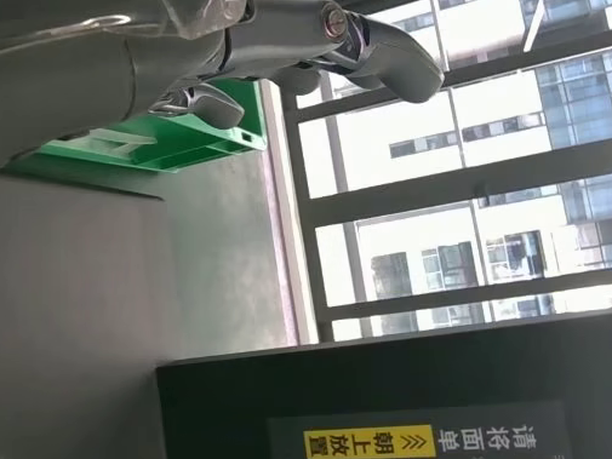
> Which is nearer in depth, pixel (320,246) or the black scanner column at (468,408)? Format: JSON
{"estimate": "black scanner column at (468,408)"}
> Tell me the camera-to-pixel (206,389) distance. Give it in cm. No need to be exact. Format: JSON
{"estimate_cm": 39}
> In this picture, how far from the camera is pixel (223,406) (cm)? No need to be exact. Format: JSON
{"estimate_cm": 39}
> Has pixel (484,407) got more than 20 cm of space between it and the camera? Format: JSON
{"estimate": true}
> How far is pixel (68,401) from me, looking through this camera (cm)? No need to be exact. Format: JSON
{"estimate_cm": 32}
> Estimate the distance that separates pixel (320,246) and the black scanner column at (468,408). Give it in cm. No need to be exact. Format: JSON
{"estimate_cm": 210}
